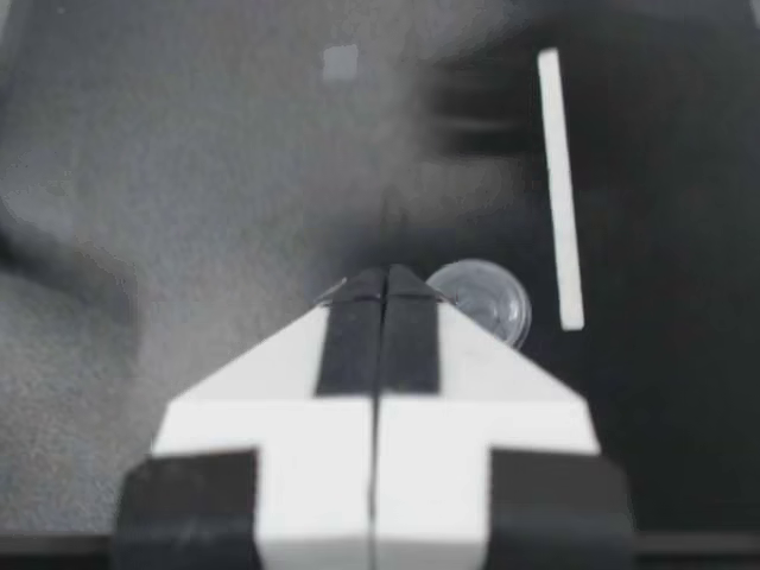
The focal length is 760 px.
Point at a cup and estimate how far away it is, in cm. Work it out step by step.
Position in the image: (489, 301)
Edge pixels: (448, 263), (530, 325)
Apparent size = √((530 - 448)² + (325 - 263)²) = 103 px
Actual size ≈ 4.6 cm
Distance = focal length × actual size / apparent size = 760 × 4.6 / 103 = 33.9 cm
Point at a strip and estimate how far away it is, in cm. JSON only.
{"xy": [558, 178], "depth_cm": 34.2}
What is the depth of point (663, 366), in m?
0.303
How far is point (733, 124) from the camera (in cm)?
33.6
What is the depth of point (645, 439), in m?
0.293
